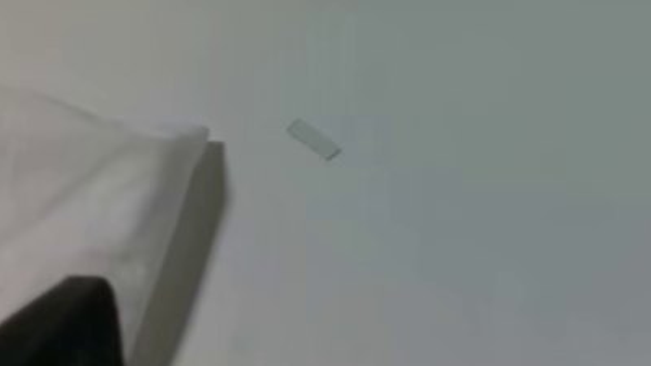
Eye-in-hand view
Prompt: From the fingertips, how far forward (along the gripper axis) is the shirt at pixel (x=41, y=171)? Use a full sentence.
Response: The axial distance from the jaws to the shirt at pixel (x=41, y=171) is 0.270 meters.

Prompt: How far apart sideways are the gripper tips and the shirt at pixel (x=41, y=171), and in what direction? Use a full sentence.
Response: Centering the tool tip on the shirt at pixel (x=41, y=171) calls for a sideways translation of 0.177 meters to the left.

